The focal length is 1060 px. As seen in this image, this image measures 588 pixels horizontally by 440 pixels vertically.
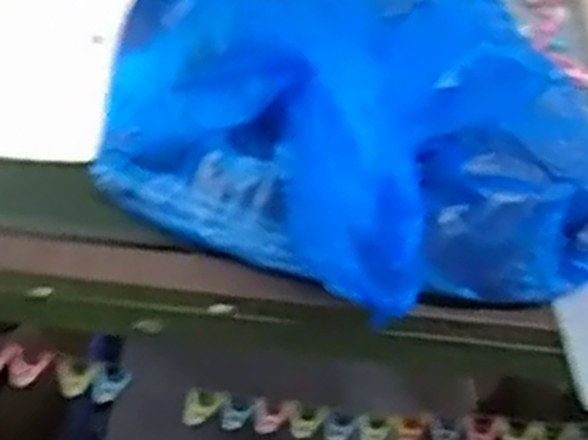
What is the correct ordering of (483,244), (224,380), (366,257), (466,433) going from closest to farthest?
(366,257) → (483,244) → (466,433) → (224,380)

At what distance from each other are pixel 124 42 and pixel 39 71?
0.088 metres

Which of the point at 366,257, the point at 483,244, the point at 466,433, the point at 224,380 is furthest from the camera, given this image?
the point at 224,380

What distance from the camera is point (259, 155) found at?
0.809 metres

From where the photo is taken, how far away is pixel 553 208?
780 mm

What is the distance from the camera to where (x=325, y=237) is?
67.7cm

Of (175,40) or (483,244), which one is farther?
(175,40)

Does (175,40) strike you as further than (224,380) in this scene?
No

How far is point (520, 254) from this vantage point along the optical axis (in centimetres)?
79.0

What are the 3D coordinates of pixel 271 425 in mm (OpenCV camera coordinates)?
(-20, 183, 947)

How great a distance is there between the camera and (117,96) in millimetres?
905

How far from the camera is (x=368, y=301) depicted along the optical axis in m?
0.685

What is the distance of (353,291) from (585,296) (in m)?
0.238

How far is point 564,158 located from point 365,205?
0.184 meters

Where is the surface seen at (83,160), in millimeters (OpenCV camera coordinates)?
(-177, -50, 884)

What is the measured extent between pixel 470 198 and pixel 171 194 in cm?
23.5

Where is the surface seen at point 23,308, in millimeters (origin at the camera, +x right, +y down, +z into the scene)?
(-210, 69, 817)

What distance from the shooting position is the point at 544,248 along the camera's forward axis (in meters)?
0.803

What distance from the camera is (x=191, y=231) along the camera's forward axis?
82.6 cm

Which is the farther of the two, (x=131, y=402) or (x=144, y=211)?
(x=131, y=402)

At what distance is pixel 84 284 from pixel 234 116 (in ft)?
0.559

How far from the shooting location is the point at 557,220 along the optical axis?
2.571 feet

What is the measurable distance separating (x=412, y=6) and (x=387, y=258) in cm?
27.1
